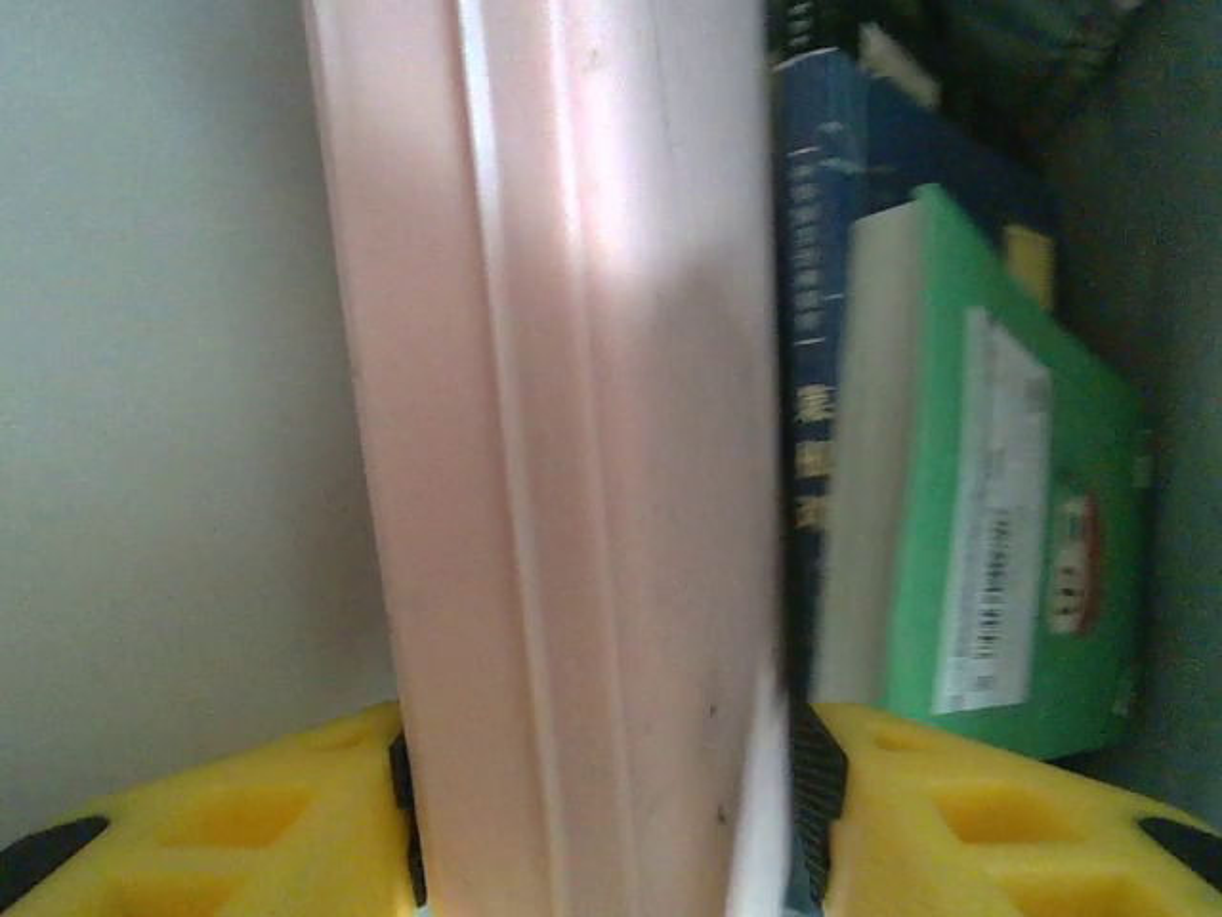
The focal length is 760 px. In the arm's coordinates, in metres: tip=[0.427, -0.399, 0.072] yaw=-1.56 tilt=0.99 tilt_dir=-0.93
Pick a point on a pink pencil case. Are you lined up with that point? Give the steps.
Pink pencil case: pixel (573, 478)
Going straight down, the gripper lands at: (618, 738)
Gap right in the picture ~ -0.025 m
Gap up in the picture ~ 0.031 m
Picture right, in the arm's axes = (cos(yaw), sin(yaw)) = (cos(-1.56), sin(-1.56)) = (0.011, -1.000)
Picture up, in the arm's axes = (-sin(yaw), cos(yaw)) = (1.000, 0.011)
Move = gap right * picture right + gap up * picture up = -0.025 * (0.011, -1.000) + 0.031 * (1.000, 0.011) = (0.031, 0.025) m
Target = tip + move = (0.427, -0.399) + (0.031, 0.025) = (0.458, -0.374) m
Length of the move = sqrt(0.031**2 + 0.025**2) = 0.040 m
Lined up (within 0.02 m)? 0.040 >= 0.02, so no
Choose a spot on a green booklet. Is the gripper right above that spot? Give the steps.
Green booklet: pixel (993, 516)
Going straight down, the gripper lands at: (618, 738)
Gap right in the picture ~ 0.064 m
Gap up in the picture ~ 0.026 m
Picture right, in the arm's axes = (cos(yaw), sin(yaw)) = (cos(-1.56), sin(-1.56)) = (0.011, -1.000)
Picture up, in the arm's axes = (-sin(yaw), cos(yaw)) = (1.000, 0.011)
Move = gap right * picture right + gap up * picture up = 0.064 * (0.011, -1.000) + 0.026 * (1.000, 0.011) = (0.027, -0.064) m
Target = tip + move = (0.427, -0.399) + (0.027, -0.064) = (0.454, -0.463) m
Length of the move = sqrt(0.027**2 + (-0.064)**2) = 0.069 m
Lined up (within 0.02 m)? 0.069 >= 0.02, so no
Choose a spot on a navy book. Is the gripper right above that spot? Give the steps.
Navy book: pixel (825, 287)
Going straight down, the gripper lands at: (618, 738)
Gap right in the picture ~ 0.040 m
Gap up in the picture ~ 0.064 m
Picture right, in the arm's axes = (cos(yaw), sin(yaw)) = (cos(-1.56), sin(-1.56)) = (0.011, -1.000)
Picture up, in the arm's axes = (-sin(yaw), cos(yaw)) = (1.000, 0.011)
Move = gap right * picture right + gap up * picture up = 0.040 * (0.011, -1.000) + 0.064 * (1.000, 0.011) = (0.064, -0.039) m
Target = tip + move = (0.427, -0.399) + (0.064, -0.039) = (0.491, -0.438) m
Length of the move = sqrt(0.064**2 + (-0.039)**2) = 0.075 m
Lined up (within 0.02 m)? 0.075 >= 0.02, so no
